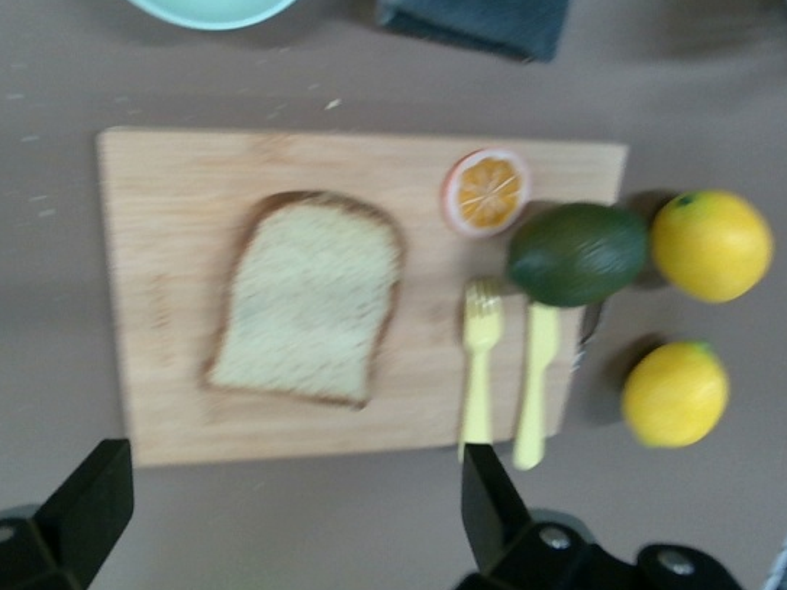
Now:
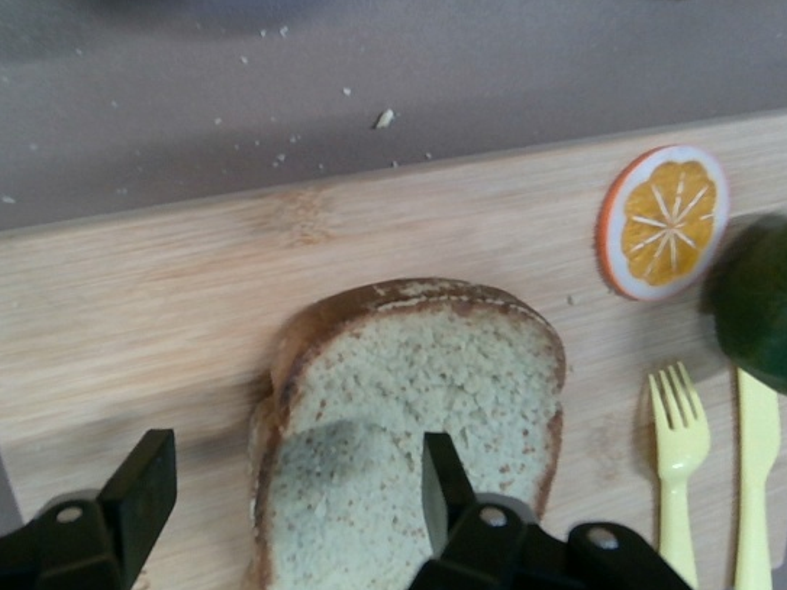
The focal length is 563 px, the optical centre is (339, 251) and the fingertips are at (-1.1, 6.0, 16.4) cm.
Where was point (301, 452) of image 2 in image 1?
[250, 266]
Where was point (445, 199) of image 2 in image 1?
[355, 152]
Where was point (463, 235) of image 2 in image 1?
[363, 174]
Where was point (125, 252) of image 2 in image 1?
[185, 148]
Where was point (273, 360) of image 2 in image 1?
[247, 217]
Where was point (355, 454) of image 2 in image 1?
[279, 275]
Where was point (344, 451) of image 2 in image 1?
[273, 271]
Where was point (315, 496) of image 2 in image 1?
[255, 291]
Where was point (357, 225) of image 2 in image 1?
[304, 157]
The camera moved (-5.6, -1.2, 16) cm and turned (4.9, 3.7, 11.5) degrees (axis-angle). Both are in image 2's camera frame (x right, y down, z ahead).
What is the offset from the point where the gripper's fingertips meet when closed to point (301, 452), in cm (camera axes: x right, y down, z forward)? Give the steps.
Match in image 1: (250, 266)
Lens distortion: small
Corrected for the turn = (250, 266) rotated by (-4.9, -3.7, -11.5) degrees = (221, 336)
Shift in y = 336 - 452 = -116 px
Pixels from centre = 336 - 251 = 85 px
Depth = (focal length * move down - pixels from centre * move ahead) / shift = (563 * (-1.2) - 85 * 16) / (-116) = (-675.6 - 1360) / (-116) = -2035.6 / (-116) = 17.5 cm
Right of the camera = (x - centre x) * depth / focal length = (301 - 339) * 17.5 / 563 = -1.2 cm
Down from the camera = (y - centre y) * depth / focal length = (452 - 251) * 17.5 / 563 = 6.2 cm
Offset = (right, down, depth) - fingertips = (-1.2, 6.2, 17.5) - (-1.1, 6.0, 16.4) = (-0.1, 0.2, 1.1) cm
Between the fingers? maybe
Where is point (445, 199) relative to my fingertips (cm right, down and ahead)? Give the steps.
Match in image 1: (355, 152)
Lens distortion: small
Corrected for the turn = (355, 152) rotated by (-4.9, -3.7, -11.5) degrees = (304, 203)
Shift in x = 304 - 445 = -141 px
Pixels from centre = 304 - 339 = -35 px
Depth = (focal length * move right - pixels from centre * move ahead) / shift = (563 * (-5.6) - (-35) * 16) / (-141) = (-3152.8 - (-560)) / (-141) = -2592.8 / (-141) = 18.4 cm
Right of the camera = (x - centre x) * depth / focal length = (445 - 339) * 18.4 / 563 = 3.5 cm
Down from the camera = (y - centre y) * depth / focal length = (199 - 251) * 18.4 / 563 = -1.7 cm
Offset = (right, down, depth) - fingertips = (3.5, -1.7, 18.4) - (-1.1, 6.0, 16.4) = (4.6, -7.7, 2.0) cm
Between the fingers? no
